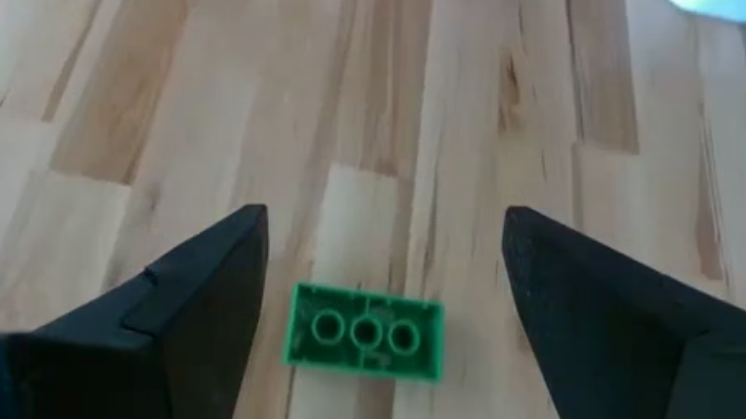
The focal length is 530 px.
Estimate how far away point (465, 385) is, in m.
0.24
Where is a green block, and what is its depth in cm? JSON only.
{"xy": [365, 331], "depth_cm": 22.0}
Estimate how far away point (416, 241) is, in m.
0.26
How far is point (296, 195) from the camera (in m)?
0.25
